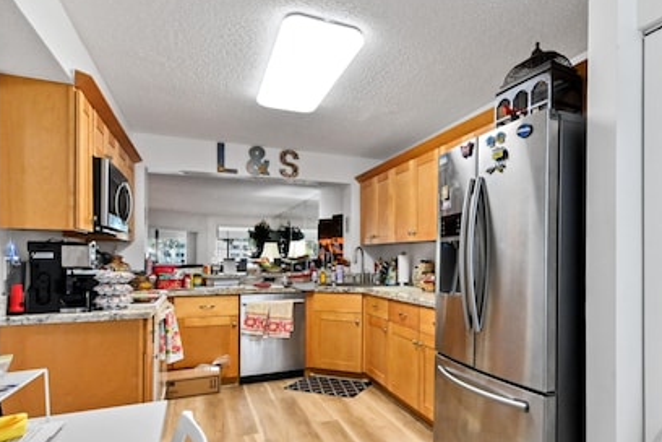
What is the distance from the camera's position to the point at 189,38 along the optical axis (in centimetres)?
263

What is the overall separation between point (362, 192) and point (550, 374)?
370 centimetres

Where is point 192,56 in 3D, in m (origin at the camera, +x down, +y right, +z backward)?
(-0.96, -0.79, -2.82)

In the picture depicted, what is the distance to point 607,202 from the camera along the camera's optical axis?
4.59ft

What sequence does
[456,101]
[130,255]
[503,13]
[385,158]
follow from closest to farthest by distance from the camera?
1. [503,13]
2. [456,101]
3. [130,255]
4. [385,158]

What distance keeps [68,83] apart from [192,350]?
234cm

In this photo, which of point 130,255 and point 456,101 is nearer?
point 456,101

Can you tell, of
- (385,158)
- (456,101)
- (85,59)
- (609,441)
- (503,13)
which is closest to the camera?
(609,441)

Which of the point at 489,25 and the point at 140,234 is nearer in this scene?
the point at 489,25

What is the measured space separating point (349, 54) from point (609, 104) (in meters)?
1.48

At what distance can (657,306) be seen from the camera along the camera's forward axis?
1296 mm

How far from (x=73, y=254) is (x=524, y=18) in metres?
3.07

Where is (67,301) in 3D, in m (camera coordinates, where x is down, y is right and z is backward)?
(0.46, -1.38, -2.48)

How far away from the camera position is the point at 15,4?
189 centimetres

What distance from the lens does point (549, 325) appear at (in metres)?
1.48

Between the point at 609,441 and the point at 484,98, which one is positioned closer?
the point at 609,441

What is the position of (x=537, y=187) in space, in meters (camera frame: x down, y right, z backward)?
(-0.13, 0.83, -1.58)

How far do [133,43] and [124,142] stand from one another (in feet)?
3.52

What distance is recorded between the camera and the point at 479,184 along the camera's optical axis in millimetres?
1876

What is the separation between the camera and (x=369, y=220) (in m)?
4.75

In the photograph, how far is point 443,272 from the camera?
7.10 feet

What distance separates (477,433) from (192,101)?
3.11m

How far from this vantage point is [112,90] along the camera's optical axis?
136 inches
